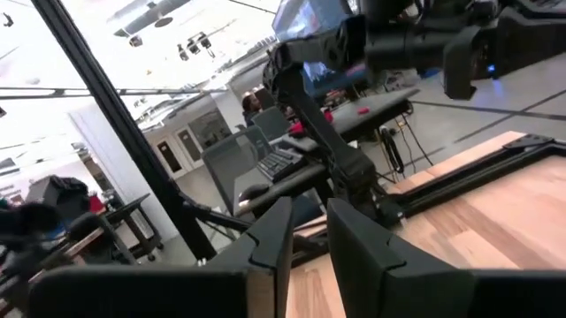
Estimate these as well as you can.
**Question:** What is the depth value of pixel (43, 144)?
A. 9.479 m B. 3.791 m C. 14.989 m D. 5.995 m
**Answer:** B

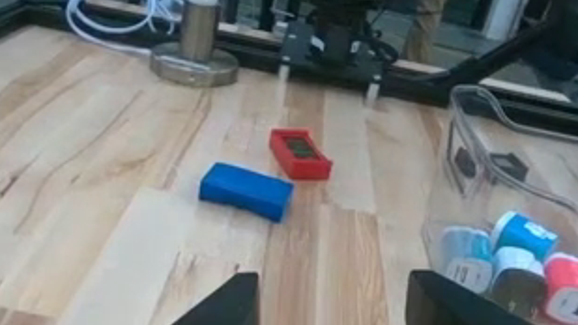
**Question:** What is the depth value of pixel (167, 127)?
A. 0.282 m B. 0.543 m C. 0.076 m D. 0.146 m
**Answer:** B

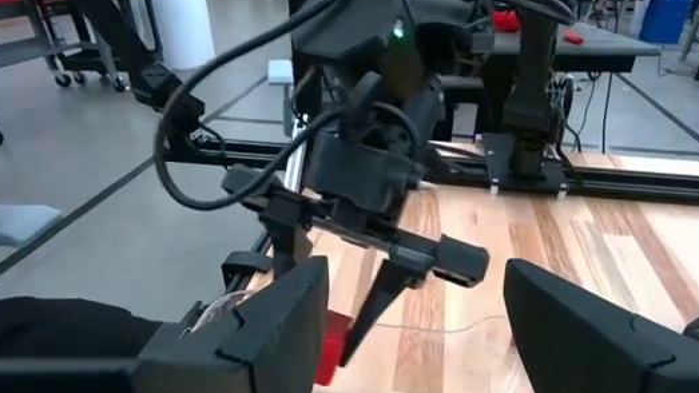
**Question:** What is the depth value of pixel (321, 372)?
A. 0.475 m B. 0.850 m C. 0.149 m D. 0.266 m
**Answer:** D

